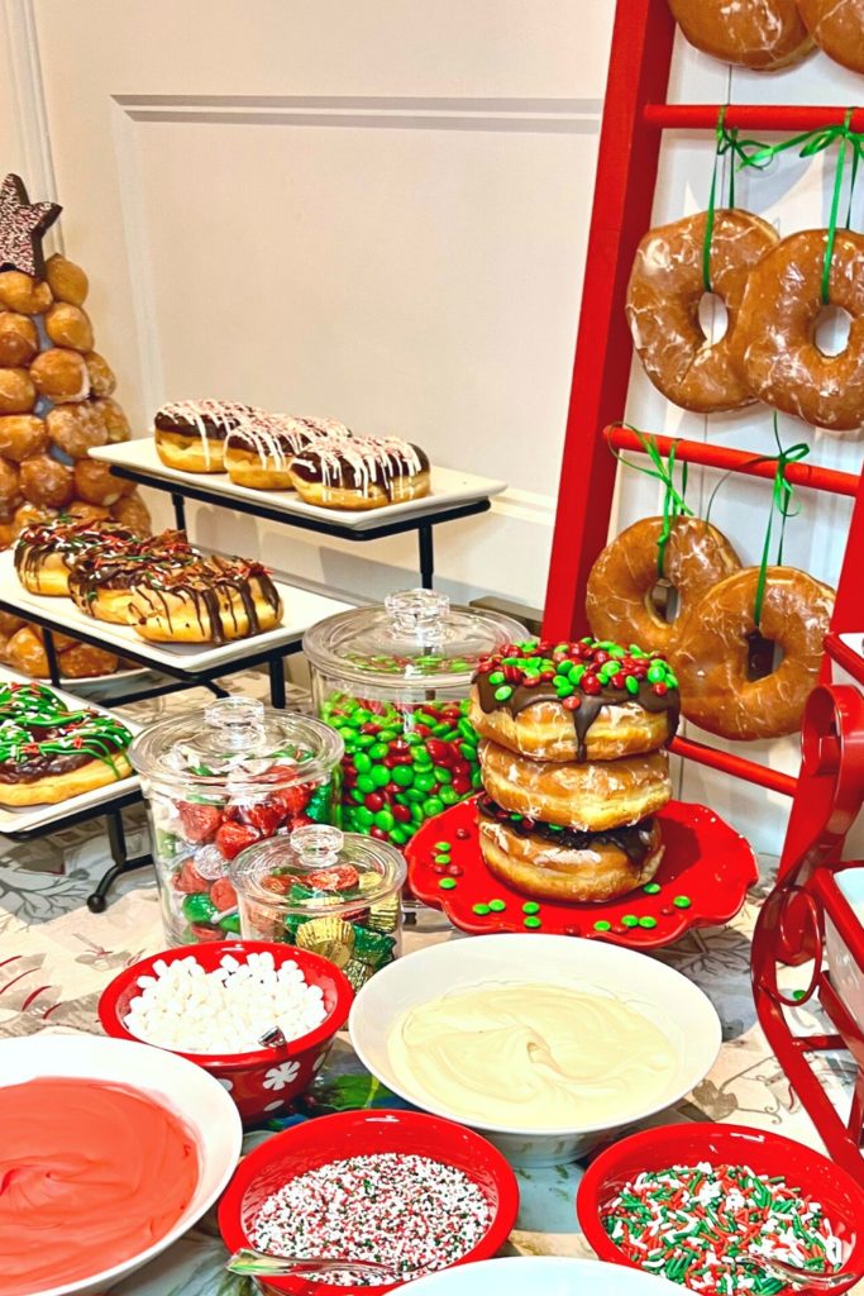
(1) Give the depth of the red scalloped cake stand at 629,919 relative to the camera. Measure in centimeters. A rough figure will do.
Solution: 107 centimeters.
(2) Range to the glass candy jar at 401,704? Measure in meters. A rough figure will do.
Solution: 1.19 meters.
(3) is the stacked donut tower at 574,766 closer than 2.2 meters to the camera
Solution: Yes.
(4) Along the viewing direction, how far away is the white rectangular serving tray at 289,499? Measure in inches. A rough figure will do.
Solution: 56 inches.
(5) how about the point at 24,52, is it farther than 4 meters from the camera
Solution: No.
